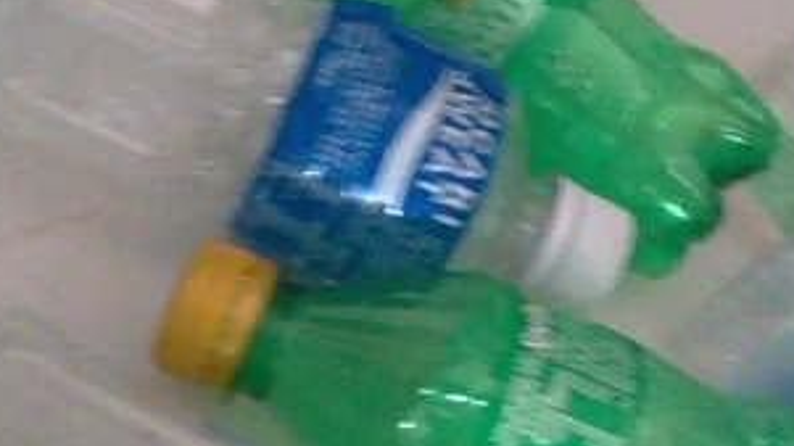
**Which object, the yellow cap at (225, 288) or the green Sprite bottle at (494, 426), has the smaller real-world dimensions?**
the yellow cap

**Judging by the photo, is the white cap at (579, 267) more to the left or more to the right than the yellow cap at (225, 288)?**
right

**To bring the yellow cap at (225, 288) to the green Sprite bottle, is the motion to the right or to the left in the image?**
right

